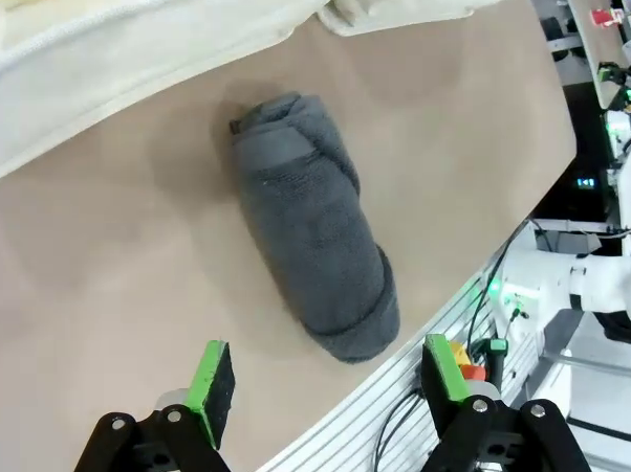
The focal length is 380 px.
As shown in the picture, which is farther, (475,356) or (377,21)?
(475,356)

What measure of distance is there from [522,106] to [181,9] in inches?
22.15

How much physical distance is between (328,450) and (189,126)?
1.617 feet

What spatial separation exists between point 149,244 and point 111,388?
0.112 m

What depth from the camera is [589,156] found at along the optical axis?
1.518m

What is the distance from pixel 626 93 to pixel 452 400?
7.967 feet

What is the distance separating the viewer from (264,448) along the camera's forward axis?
11.92 inches

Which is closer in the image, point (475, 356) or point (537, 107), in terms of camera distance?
point (537, 107)

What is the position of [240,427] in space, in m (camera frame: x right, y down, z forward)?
(-0.064, 0.163, 0.291)

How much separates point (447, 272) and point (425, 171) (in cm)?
12.1

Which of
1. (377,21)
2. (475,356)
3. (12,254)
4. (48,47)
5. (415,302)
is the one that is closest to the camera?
(48,47)

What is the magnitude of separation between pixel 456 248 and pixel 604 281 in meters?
0.387

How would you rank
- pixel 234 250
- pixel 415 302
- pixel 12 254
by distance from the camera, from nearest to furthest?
1. pixel 12 254
2. pixel 234 250
3. pixel 415 302

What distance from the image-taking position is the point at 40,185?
0.688 ft

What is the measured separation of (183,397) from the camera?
109 mm

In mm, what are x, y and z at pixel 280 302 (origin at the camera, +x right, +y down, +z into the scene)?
(-29, 56, 311)

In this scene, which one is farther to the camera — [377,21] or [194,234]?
[377,21]

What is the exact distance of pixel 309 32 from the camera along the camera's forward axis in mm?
318

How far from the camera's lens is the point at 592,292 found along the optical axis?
567 mm

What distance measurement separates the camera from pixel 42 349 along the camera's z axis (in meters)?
0.210

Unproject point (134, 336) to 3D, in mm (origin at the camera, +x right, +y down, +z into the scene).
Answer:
(-131, 72, 248)

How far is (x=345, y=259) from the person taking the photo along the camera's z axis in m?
0.261

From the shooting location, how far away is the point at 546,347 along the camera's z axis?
2.996 ft
